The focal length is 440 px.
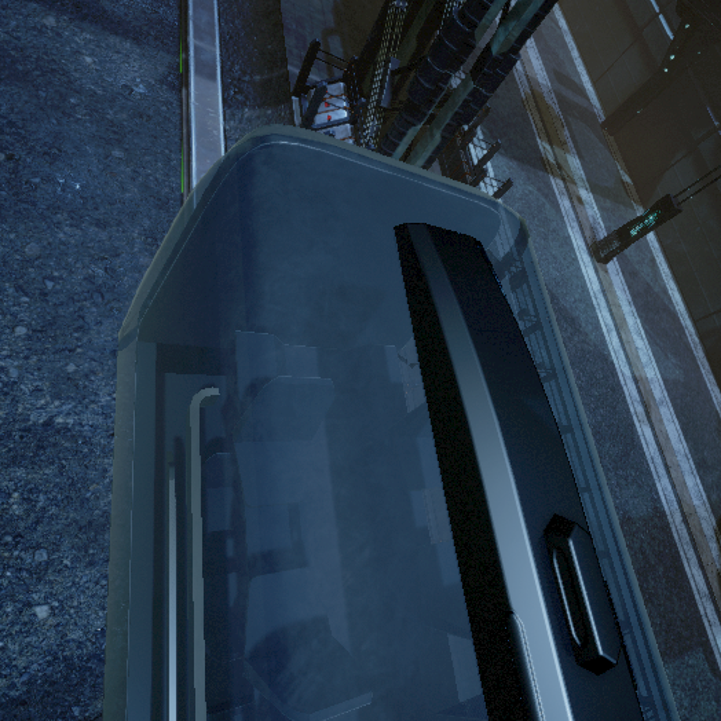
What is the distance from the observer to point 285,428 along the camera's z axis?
112 inches

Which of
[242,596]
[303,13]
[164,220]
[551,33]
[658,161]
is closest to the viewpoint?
[242,596]

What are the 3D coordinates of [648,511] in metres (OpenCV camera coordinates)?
(7.06, 3.71, 10.20)

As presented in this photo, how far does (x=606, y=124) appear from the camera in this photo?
18.5 meters

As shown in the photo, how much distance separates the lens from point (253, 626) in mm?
2440

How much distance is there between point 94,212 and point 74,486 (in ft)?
15.7

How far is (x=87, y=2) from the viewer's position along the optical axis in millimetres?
10050

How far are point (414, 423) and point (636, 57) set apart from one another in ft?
74.8

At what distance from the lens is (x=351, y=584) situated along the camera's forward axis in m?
3.25

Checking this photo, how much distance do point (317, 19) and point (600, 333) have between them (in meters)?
11.2

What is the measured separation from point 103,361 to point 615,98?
2221 centimetres

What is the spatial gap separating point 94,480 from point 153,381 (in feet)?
11.0

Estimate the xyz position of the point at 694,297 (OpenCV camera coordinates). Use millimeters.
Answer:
(12150, -2225, 15616)

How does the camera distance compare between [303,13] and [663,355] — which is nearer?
[303,13]

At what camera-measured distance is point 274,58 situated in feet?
36.0

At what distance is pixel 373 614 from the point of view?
3229 millimetres

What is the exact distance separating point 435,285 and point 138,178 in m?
8.71

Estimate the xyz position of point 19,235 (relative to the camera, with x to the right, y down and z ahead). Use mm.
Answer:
(-5397, -1941, 7438)

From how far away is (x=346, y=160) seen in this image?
2634 mm

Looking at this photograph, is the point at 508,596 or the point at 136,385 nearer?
the point at 508,596

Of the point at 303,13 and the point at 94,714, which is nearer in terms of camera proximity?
the point at 94,714

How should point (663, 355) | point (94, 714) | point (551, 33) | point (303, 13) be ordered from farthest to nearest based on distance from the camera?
point (551, 33) → point (663, 355) → point (303, 13) → point (94, 714)

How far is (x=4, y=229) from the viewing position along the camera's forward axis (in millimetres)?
7378
